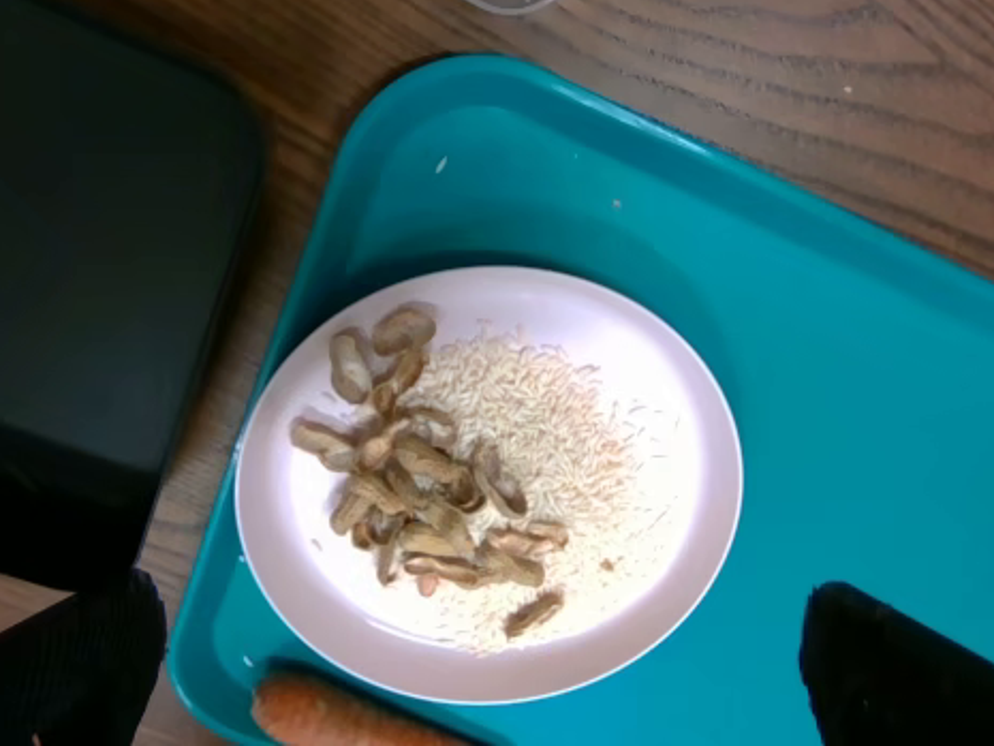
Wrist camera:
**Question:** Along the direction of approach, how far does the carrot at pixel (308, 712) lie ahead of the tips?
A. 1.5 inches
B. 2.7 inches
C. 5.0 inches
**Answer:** C. 5.0 inches

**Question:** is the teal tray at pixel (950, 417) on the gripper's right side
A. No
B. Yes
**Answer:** B. Yes

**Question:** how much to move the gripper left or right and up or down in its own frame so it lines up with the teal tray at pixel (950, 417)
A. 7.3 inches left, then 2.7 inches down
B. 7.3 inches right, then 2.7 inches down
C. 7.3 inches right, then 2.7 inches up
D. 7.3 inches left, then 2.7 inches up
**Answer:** B. 7.3 inches right, then 2.7 inches down

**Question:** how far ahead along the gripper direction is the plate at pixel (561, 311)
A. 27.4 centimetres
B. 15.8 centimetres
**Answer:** B. 15.8 centimetres

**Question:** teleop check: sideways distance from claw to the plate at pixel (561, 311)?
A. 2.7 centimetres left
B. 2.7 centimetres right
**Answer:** B. 2.7 centimetres right

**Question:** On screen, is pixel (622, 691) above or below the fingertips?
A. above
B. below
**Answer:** B. below

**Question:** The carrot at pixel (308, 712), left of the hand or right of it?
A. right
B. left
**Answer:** B. left

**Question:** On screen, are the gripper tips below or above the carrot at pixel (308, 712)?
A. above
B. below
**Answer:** A. above

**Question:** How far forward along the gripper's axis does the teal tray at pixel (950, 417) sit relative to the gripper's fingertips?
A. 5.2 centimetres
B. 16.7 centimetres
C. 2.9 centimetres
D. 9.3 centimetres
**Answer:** B. 16.7 centimetres

